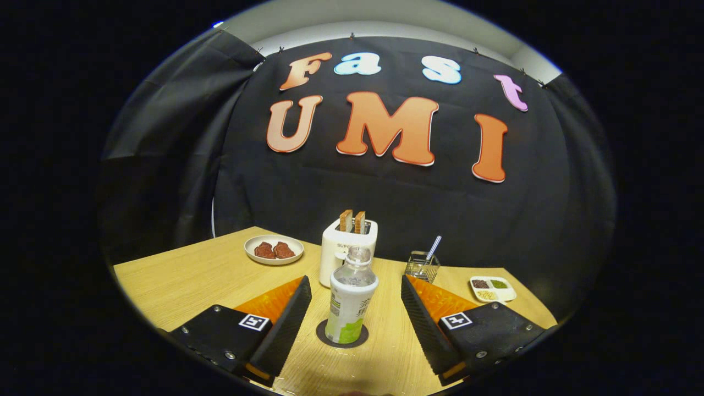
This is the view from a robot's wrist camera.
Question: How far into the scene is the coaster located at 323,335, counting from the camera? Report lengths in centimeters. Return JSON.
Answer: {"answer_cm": 20.0}

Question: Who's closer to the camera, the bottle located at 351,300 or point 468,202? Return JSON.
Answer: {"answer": "bottle located at 351,300"}

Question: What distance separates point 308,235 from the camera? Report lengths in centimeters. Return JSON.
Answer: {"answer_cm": 69.8}

